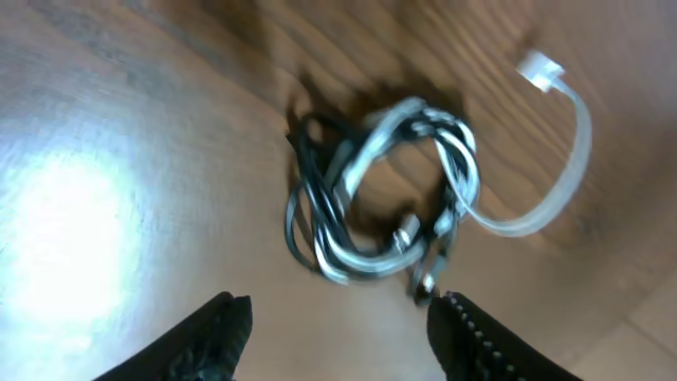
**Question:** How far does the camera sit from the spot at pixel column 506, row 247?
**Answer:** Roughly 0.308 m from the viewpoint.

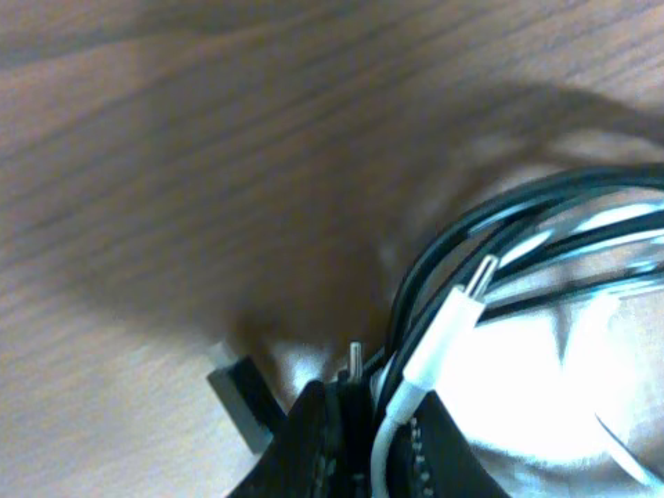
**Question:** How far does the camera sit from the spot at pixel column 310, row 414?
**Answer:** Roughly 0.078 m from the viewpoint.

